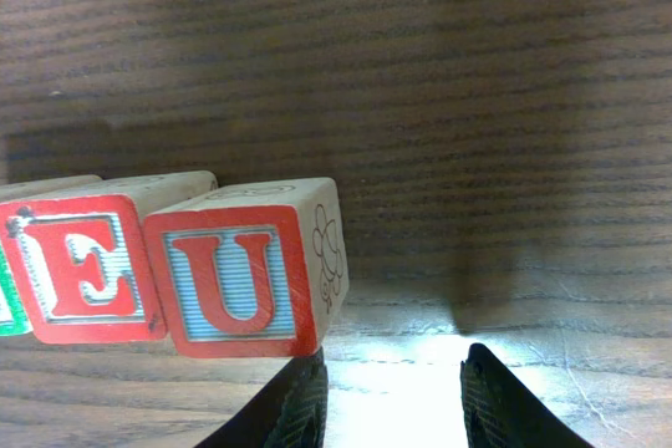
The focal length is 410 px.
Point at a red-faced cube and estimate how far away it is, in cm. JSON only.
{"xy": [247, 249], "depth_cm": 7.3}
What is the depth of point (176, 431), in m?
0.125
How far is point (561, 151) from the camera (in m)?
0.092
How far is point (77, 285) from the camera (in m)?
0.078
